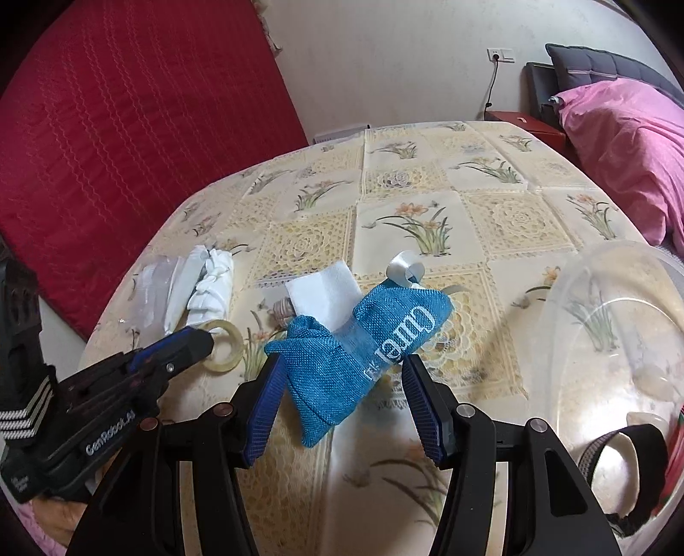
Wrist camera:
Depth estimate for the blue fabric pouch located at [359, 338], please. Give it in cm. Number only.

12

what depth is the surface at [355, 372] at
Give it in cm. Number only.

11

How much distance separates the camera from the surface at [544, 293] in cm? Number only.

14

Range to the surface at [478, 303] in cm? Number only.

15

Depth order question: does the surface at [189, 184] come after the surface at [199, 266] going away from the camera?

yes

